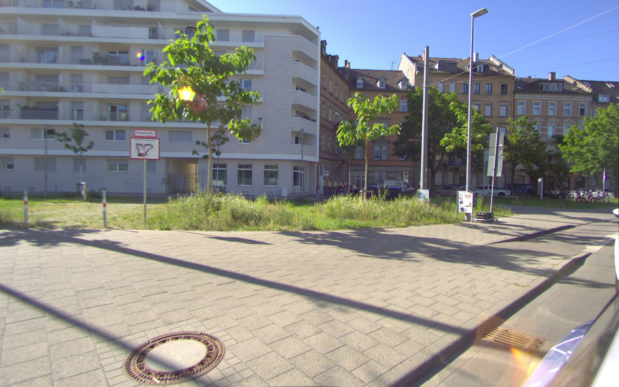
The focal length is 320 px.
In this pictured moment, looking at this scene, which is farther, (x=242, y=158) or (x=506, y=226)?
(x=242, y=158)

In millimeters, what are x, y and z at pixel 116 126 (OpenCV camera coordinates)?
(-19805, -6388, 33577)

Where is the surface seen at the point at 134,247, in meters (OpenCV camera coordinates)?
(-3.30, 1.08, 6.18)

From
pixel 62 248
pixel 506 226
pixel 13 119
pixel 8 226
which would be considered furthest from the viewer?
pixel 13 119

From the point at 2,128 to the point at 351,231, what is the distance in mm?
41675

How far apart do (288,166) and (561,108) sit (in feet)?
154

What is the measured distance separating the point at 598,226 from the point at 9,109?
1896 inches

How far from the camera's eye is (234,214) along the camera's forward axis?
9.94m

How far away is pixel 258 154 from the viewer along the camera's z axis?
33913mm

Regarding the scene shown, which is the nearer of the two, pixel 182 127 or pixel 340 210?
pixel 340 210

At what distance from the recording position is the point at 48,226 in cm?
838

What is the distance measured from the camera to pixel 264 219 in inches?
408

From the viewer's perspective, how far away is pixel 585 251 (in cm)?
804

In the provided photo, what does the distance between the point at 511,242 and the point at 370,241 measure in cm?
421

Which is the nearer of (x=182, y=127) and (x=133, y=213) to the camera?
(x=133, y=213)

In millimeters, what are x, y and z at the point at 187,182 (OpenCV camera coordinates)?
(-15146, -886, 41162)

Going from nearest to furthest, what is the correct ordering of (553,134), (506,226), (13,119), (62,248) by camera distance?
1. (62,248)
2. (506,226)
3. (13,119)
4. (553,134)

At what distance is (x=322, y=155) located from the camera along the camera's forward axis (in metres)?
38.8

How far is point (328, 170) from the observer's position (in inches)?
1452

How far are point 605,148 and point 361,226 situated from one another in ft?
101

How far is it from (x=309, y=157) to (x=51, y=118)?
2679cm

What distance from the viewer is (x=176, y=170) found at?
3762 centimetres

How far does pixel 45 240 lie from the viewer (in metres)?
6.61
